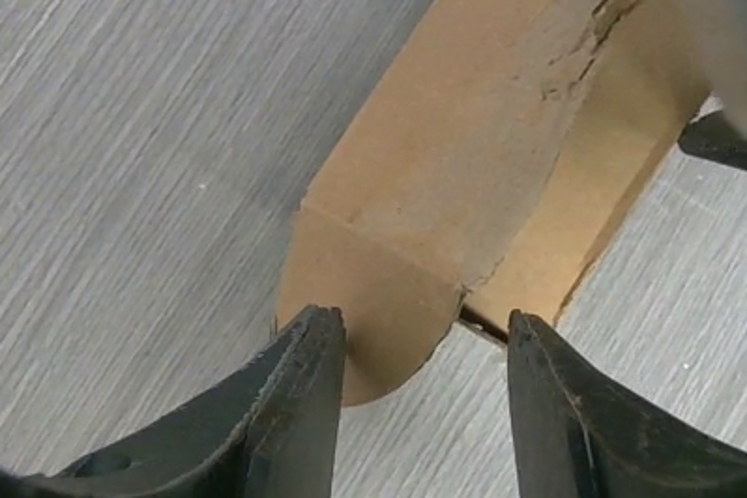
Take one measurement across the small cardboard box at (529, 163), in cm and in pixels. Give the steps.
Physical size: about 6.8 cm
Edge pixels: (389, 69), (618, 223)
Size in the image = sqrt((618 - 389)^2 + (223 - 69)^2) = 276 px
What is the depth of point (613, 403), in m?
0.092
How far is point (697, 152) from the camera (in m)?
0.189
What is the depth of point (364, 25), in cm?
27.9
